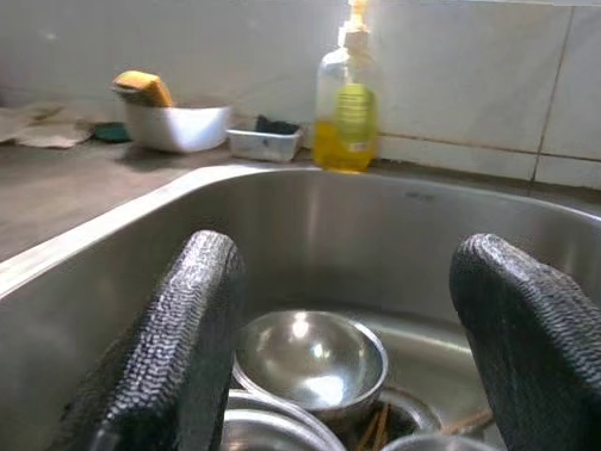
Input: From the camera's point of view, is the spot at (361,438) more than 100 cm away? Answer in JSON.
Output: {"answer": false}
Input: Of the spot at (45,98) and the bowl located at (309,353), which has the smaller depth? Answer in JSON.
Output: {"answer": "bowl located at (309,353)"}
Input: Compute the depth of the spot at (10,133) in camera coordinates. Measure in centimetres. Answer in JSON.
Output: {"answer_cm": 61.3}
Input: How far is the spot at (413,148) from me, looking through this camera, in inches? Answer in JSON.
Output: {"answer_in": 23.2}
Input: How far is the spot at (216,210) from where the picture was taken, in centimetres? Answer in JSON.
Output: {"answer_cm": 49.1}
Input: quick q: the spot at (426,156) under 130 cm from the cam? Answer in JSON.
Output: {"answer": true}
